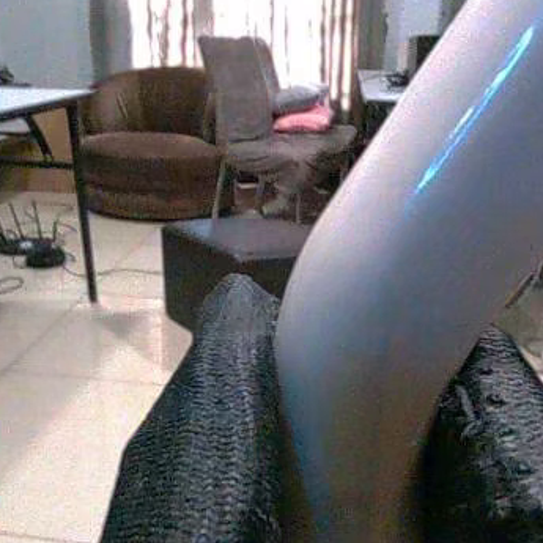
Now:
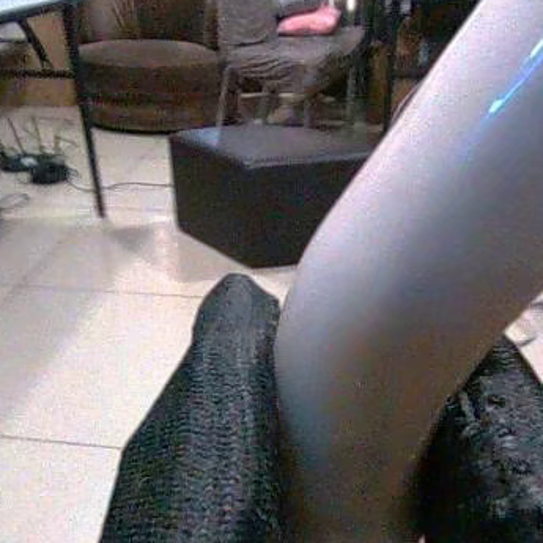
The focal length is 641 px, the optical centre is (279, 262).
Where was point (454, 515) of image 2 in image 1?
on the gripper
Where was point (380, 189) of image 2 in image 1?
on the gripper
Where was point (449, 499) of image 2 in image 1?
on the gripper
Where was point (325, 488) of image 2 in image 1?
on the gripper
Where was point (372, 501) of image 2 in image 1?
on the gripper
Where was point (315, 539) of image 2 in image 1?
on the gripper
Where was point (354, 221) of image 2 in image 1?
on the gripper
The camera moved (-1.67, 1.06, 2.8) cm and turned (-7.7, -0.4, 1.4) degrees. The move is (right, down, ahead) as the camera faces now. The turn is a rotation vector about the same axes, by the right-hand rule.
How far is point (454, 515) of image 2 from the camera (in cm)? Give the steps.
Same point in image 1: it moves with the camera, so can't triangulate
Depth by eye ≈ 6.3 cm
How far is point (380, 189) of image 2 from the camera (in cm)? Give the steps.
Same point in image 1: it moves with the camera, so can't triangulate
Depth by eye ≈ 6.5 cm
